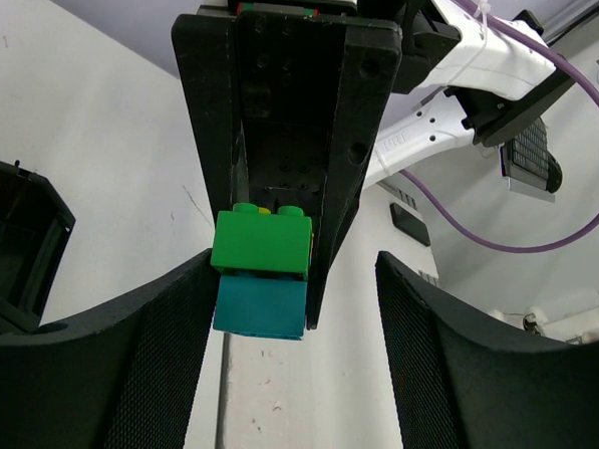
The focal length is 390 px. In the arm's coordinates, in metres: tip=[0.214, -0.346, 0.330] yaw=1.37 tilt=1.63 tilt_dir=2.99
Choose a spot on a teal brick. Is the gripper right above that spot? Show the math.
Teal brick: at (259, 306)
Spot straight below the gripper: (54, 428)
Gap right in the image: about -0.010 m, ignoring height (the point only appears right of the landing spot because of the viewpoint)
Gap up in the image: about -0.022 m, ignoring height (the point only appears above the landing spot because of the viewpoint)
Image right, in the arm's axes = (cos(yaw), sin(yaw)) = (cos(1.37), sin(1.37)) = (0.199, 0.980)
Image up, in the arm's axes = (-sin(yaw), cos(yaw)) = (-0.980, 0.199)
Move = gap right * image right + gap up * image up = -0.010 * (0.199, 0.980) + (-0.022) * (-0.980, 0.199) = (0.020, -0.014) m
Target = tip + move = (0.214, -0.346) + (0.020, -0.014) = (0.234, -0.360) m
Distance to move = sqrt(0.020^2 + (-0.014)^2) = 0.024 m
Lined up (within 0.02 m)? 0.024 >= 0.02, so no
